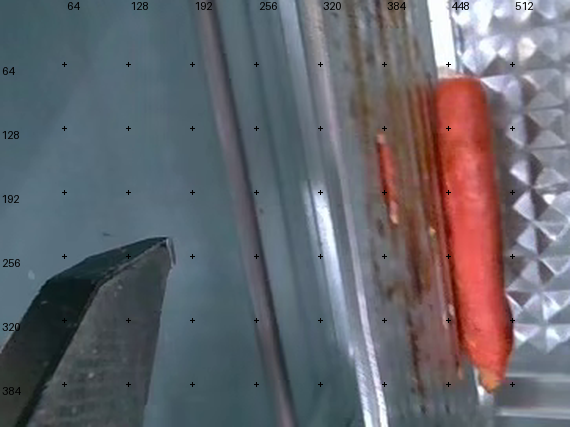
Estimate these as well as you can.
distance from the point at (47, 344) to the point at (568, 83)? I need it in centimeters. They're about 23.8 centimeters apart.
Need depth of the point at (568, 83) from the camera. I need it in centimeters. Maybe 24.6 centimeters.
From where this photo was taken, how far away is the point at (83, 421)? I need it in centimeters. 6.9 centimeters, roughly.
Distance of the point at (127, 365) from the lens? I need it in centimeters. Around 8.1 centimeters.
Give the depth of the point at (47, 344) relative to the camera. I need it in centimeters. It's about 6.8 centimeters away.
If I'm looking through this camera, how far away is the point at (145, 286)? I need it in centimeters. It's 8.9 centimeters away.
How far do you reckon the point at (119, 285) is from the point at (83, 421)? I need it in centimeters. ~1.7 centimeters
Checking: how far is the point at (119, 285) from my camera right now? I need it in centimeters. Estimated at 8.0 centimeters.
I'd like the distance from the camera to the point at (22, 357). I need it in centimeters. The camera is 6.7 centimeters from the point at (22, 357).
